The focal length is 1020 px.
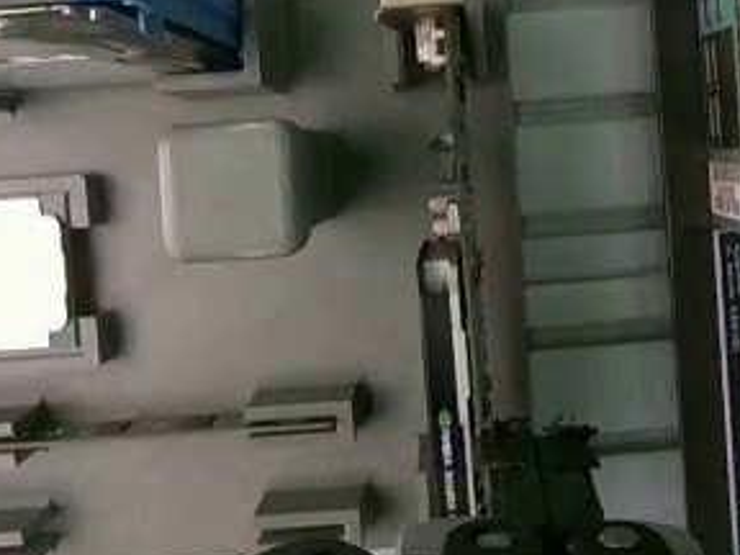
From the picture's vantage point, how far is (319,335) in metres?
0.359

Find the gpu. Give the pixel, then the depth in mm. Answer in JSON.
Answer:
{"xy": [450, 271], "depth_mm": 276}

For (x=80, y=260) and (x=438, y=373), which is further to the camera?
(x=80, y=260)

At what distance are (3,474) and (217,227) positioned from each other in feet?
0.666

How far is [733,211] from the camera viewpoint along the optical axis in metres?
0.305

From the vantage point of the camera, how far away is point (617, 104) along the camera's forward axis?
13.50 inches

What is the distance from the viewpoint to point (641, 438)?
0.358 metres

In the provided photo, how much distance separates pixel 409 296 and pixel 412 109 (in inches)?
2.55

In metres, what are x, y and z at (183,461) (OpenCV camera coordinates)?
(-0.064, 0.063, 0.369)

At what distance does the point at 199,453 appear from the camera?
1.206ft

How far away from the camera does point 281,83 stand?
13.31 inches

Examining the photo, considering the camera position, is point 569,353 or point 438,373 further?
point 569,353

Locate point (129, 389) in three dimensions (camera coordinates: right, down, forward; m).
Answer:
(-0.082, 0.038, 0.367)

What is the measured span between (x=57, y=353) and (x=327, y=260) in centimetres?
9.5

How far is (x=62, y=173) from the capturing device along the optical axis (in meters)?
0.355

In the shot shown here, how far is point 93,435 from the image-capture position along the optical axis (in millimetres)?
352

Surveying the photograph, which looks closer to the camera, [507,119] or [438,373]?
[438,373]

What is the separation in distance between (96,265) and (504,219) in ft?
0.466
